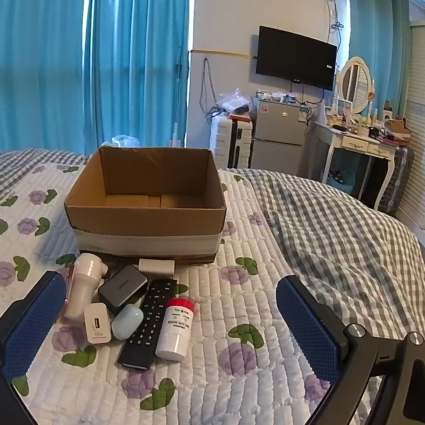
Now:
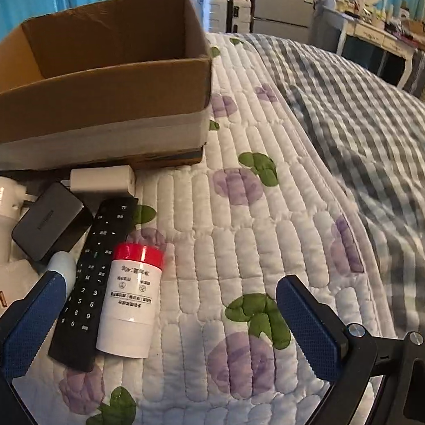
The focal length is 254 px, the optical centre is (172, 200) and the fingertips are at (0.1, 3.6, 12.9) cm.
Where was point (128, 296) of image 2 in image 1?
[178, 322]
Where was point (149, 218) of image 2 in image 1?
[184, 291]
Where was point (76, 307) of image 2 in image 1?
[141, 334]
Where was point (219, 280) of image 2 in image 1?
[225, 319]
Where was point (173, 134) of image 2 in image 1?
[201, 245]
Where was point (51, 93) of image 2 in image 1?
[133, 215]
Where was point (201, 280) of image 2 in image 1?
[214, 320]
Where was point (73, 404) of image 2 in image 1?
[132, 393]
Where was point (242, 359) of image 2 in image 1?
[237, 355]
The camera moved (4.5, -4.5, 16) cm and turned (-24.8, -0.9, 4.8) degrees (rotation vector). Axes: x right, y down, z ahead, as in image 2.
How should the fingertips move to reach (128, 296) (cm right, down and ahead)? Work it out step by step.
In image 1: (178, 322)
Lens distortion: too large to triangulate
Depth ~ 14.9 cm
Right of the camera ~ -2.8 cm
Down from the camera ~ 6.0 cm
Offset = (right, down, depth) - fingertips = (-2.8, 6.0, 14.9) - (0.1, 3.6, 12.9) = (-2.9, 2.4, 2.0) cm
Would the fingertips close on that exact spot? no
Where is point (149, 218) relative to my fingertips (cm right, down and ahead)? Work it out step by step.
In image 1: (184, 291)
Lens distortion: too large to triangulate
Depth ~ 20.9 cm
Right of the camera = (x - centre x) * depth / focal length = (149 - 172) * 20.9 / 254 = -1.9 cm
Down from the camera = (y - centre y) * depth / focal length = (218 - 200) * 20.9 / 254 = 1.5 cm
Offset = (right, down, depth) - fingertips = (-1.9, 1.5, 20.9) - (0.1, 3.6, 12.9) = (-2.0, -2.1, 8.0) cm
Would the fingertips close on that exact spot? no
